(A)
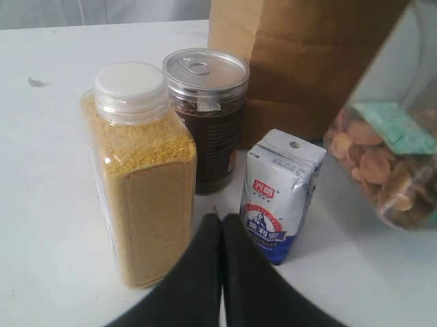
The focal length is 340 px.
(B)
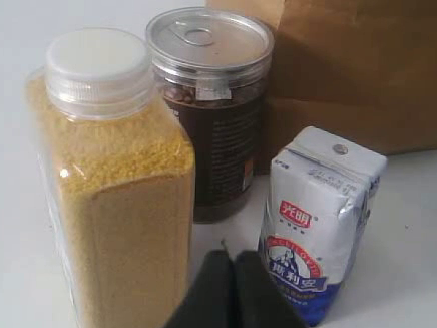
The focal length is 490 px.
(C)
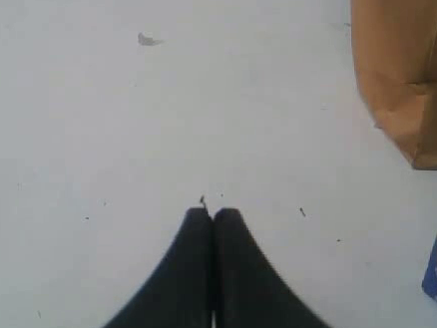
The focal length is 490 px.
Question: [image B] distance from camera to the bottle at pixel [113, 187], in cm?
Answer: 17.5

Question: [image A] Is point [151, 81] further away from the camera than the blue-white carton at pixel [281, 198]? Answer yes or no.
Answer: No

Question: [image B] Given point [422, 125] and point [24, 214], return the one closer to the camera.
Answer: point [24, 214]

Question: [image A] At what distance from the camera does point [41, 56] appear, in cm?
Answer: 53.8

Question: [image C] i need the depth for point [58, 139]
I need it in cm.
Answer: 39.5

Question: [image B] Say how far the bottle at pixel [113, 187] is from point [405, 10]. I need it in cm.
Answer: 22.3

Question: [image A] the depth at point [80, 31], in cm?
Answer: 63.5

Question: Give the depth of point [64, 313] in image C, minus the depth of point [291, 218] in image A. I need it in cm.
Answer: 3.8

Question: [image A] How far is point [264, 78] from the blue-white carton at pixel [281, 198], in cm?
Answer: 13.0

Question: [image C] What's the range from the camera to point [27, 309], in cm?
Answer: 27.9

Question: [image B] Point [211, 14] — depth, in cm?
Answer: 30.2

